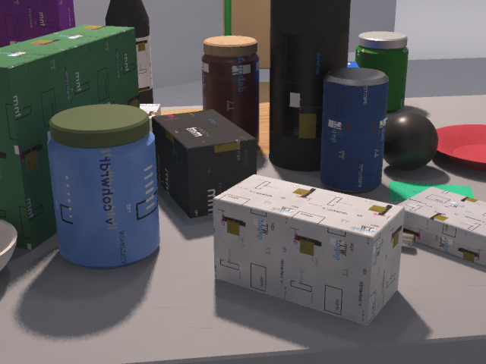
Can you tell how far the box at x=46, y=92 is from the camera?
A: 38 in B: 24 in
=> B
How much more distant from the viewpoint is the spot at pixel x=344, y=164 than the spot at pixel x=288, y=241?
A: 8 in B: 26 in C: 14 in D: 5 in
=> A
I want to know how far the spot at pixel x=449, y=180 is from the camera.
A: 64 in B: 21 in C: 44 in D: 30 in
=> D
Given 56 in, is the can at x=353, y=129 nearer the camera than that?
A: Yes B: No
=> A
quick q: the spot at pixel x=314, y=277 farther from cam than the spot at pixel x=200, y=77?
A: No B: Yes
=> A
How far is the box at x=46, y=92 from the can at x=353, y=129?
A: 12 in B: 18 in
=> A
